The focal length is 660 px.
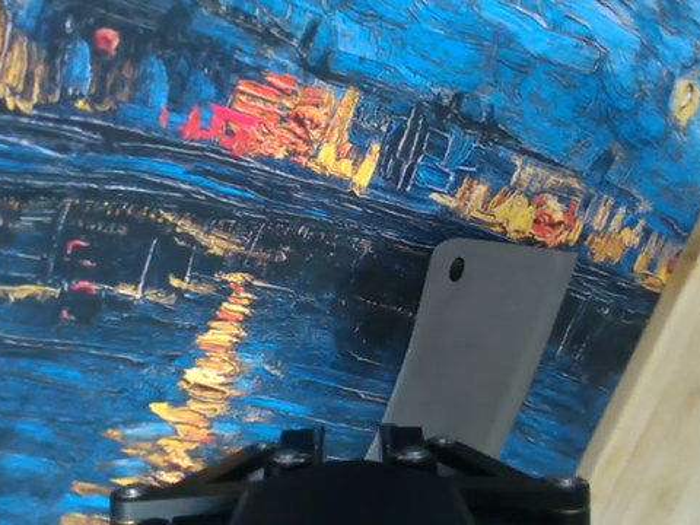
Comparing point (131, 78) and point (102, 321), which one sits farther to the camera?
point (102, 321)

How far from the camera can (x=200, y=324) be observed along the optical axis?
27.8cm

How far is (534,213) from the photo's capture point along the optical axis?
0.32 meters

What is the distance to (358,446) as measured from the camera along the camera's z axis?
12.92 inches

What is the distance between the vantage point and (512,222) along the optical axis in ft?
1.03

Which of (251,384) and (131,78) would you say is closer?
(131,78)

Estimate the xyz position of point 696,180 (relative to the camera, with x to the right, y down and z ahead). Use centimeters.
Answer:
(18.3, -4.4, 34.6)

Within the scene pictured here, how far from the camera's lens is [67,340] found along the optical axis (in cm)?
26.1

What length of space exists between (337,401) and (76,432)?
11.4 cm

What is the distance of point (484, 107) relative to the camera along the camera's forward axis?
0.29 meters

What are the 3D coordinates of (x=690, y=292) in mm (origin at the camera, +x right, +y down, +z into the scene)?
(184, 16, 354)

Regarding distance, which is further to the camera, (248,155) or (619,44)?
(619,44)

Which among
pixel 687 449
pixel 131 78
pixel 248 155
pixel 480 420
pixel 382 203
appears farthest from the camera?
pixel 687 449

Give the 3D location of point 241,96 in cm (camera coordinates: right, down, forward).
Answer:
(-4.1, -6.2, 24.9)

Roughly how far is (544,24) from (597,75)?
3.8cm

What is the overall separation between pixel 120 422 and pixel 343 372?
0.10 m

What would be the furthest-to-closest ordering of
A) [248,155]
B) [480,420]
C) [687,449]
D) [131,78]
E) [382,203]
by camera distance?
[687,449]
[480,420]
[382,203]
[248,155]
[131,78]

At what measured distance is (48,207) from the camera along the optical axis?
0.795 feet

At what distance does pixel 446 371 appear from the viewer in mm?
328

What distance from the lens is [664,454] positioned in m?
0.39

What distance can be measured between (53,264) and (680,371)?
1.073ft

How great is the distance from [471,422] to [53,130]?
0.788ft

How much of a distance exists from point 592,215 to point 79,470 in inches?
10.47
